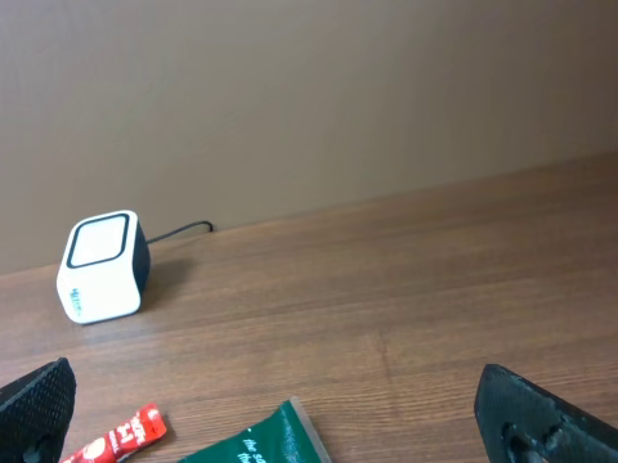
[request] How far across, left or right, is the small red-and-white packet from the jaws?
(A) 102 mm left
(B) 102 mm right
[reply] (A) 102 mm left
[request] Is the white barcode scanner to your left, gripper-wise?
(A) No
(B) Yes
[reply] (B) Yes
[request] How much more forward travel do the fingers need to be level with the white barcode scanner?
(A) 235 mm
(B) 343 mm
[reply] (B) 343 mm
[request] How far ahead of the fingertips is the small red-and-white packet, measured along the gripper's pointing direction?
(A) 148 mm
(B) 311 mm
[reply] (A) 148 mm
